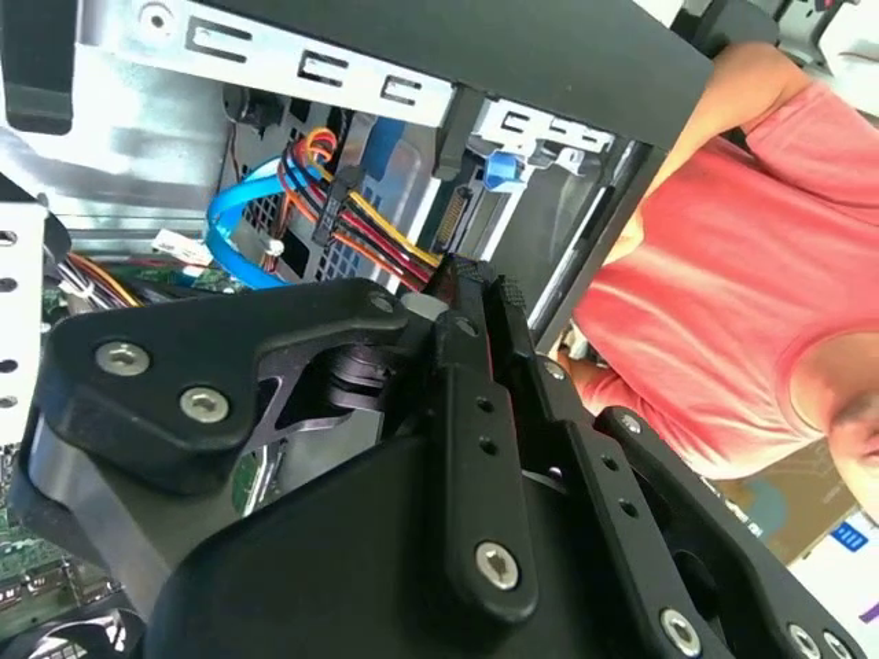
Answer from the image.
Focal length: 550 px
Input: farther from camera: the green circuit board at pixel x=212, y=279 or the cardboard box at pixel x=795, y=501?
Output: The cardboard box is further.
